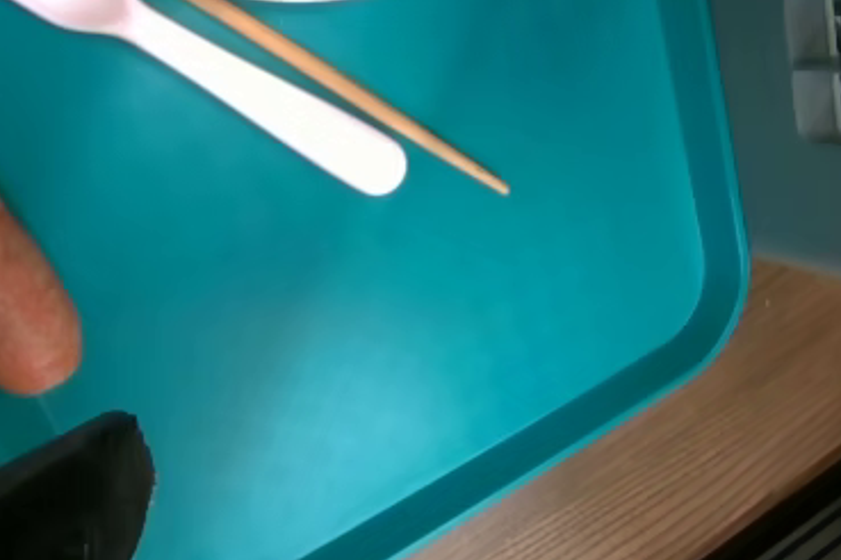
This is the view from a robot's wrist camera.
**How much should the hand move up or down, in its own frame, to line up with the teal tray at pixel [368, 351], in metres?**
down 0.110 meters

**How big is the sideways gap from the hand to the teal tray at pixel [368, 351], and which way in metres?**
left 0.052 meters

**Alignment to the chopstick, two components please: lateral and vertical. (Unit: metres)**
left 0.069 meters and up 0.004 meters

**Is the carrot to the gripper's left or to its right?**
left

